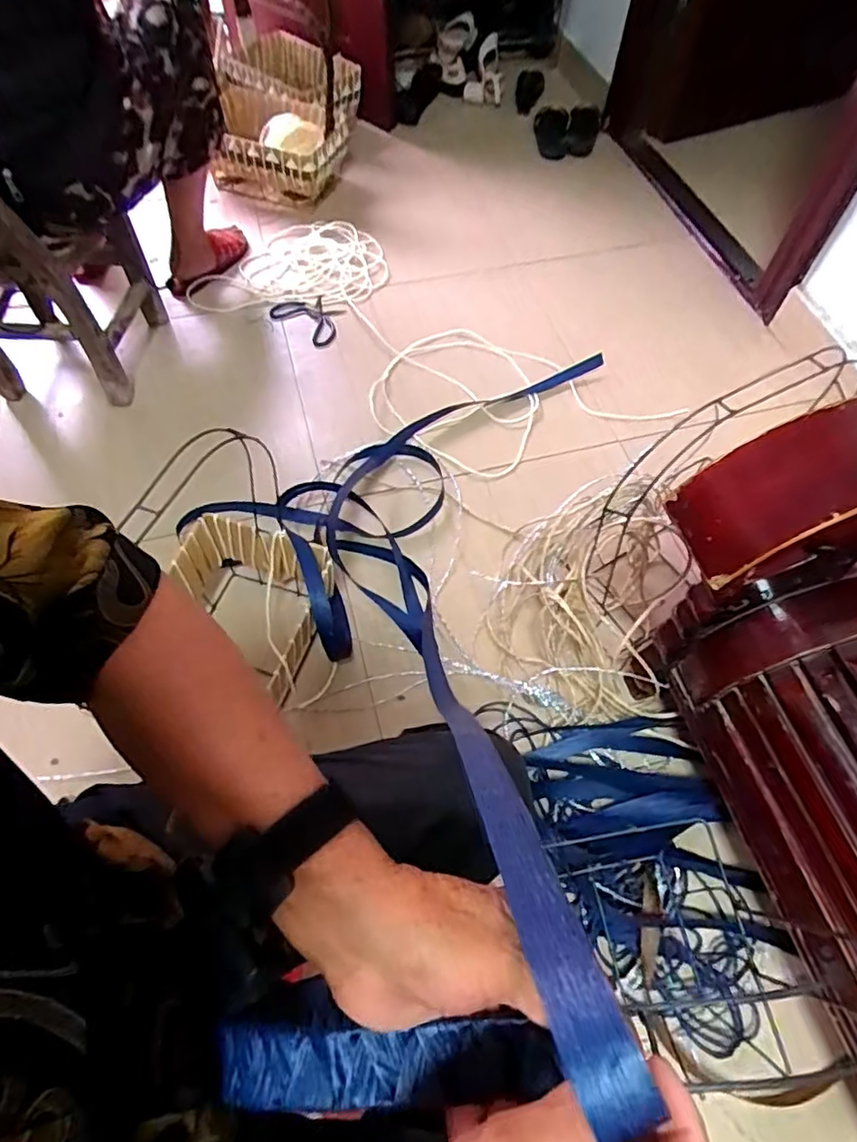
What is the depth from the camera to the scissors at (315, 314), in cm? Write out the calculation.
Edges: (275, 304), (334, 341)
Physical span across the view ~ 16.3 cm
Span in pixels = sqrt((334 - 275)**2 + (341 - 304)**2) = 70 px
Focal length ~ 600 px
Depth = focal length * physical span / span in pixels = 600 * 16.3 / 70 = 139.7 cm
